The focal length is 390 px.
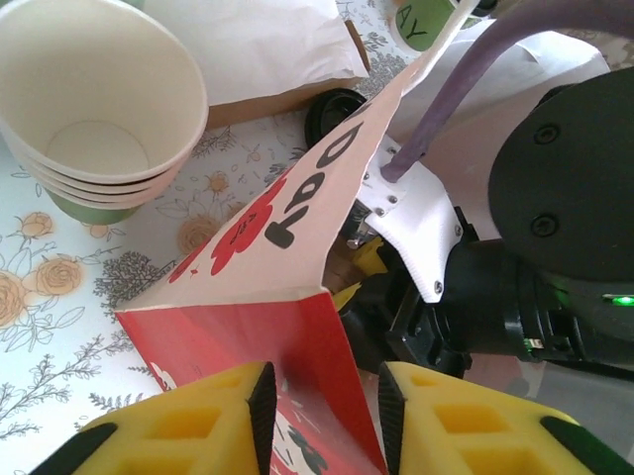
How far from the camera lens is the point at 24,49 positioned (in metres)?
0.164

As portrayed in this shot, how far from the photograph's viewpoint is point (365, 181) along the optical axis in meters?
0.162

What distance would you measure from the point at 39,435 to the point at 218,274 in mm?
222

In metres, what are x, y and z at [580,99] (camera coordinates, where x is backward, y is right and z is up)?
(-0.101, 0.068, 0.037)

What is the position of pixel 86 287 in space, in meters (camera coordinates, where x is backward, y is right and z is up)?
(-0.283, -0.173, -0.036)

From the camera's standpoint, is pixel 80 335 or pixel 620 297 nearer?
pixel 620 297

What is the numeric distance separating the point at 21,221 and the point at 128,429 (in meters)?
0.278

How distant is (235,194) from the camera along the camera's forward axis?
0.356 m

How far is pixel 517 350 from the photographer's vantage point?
166 mm

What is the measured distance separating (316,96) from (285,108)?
1.32 inches

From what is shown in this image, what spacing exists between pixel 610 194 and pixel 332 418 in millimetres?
85

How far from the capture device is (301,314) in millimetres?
83

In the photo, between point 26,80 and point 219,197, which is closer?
point 26,80

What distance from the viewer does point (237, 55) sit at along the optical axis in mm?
331

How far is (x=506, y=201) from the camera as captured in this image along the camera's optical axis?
10.6cm

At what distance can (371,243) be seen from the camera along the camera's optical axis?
235 millimetres

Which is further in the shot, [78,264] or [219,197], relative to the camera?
[219,197]

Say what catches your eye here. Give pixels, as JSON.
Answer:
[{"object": "bag", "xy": [287, 247]}]
